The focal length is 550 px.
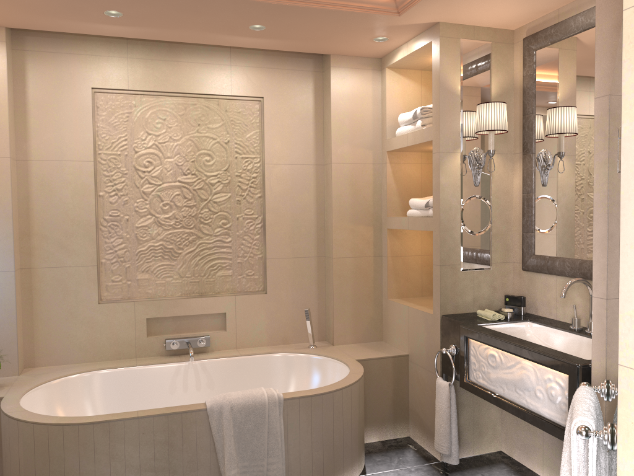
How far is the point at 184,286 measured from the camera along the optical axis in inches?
141

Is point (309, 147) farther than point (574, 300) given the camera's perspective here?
Yes

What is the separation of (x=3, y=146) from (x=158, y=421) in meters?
1.79

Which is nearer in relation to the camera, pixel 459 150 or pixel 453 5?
pixel 453 5

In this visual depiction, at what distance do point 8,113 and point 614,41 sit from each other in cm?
298

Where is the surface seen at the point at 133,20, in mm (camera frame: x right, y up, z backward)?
(-992, 1176, -2967)

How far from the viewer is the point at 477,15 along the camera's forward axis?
2968 mm

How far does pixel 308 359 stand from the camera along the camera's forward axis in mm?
3565

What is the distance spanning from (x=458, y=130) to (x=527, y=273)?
2.98 ft

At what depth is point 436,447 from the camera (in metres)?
2.99

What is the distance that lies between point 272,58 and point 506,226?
6.14 ft

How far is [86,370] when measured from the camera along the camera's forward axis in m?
3.23

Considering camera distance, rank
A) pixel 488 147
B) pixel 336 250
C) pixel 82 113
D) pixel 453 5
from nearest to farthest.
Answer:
pixel 453 5, pixel 488 147, pixel 82 113, pixel 336 250

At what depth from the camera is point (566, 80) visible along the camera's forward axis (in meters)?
2.81

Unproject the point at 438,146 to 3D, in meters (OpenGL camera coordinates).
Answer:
(0.69, 0.52, -3.10)

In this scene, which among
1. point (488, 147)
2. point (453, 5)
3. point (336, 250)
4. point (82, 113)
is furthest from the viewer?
point (336, 250)

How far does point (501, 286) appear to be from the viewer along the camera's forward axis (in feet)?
10.7

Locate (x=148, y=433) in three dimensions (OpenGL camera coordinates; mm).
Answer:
(-769, -890, -2501)

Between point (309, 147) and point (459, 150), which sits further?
point (309, 147)

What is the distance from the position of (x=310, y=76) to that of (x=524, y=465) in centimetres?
277

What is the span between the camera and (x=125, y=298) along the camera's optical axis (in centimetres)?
347

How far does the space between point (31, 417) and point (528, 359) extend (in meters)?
2.23

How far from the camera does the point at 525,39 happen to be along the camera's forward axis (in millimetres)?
3066
